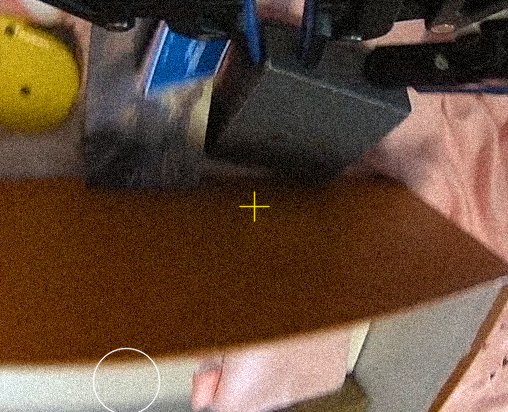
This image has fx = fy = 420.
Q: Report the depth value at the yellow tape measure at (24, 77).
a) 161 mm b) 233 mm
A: a)
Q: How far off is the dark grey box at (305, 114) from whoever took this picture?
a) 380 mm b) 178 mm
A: b)
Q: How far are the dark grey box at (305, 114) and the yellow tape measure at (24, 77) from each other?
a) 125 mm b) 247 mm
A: a)
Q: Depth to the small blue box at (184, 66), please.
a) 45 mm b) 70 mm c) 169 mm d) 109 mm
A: c)
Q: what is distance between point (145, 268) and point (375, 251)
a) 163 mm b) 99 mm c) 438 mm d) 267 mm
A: b)
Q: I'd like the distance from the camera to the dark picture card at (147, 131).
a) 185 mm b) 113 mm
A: a)
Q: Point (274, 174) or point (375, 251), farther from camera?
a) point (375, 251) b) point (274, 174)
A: b)
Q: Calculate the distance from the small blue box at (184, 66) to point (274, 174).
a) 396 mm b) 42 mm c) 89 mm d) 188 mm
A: c)
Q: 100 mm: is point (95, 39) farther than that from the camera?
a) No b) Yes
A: b)
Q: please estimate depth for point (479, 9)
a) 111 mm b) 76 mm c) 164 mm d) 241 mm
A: b)
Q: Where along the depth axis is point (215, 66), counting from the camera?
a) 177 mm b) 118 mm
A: a)
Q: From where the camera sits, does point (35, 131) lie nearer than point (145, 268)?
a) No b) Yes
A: a)
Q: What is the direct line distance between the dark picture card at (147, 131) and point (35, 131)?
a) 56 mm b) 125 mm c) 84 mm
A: a)
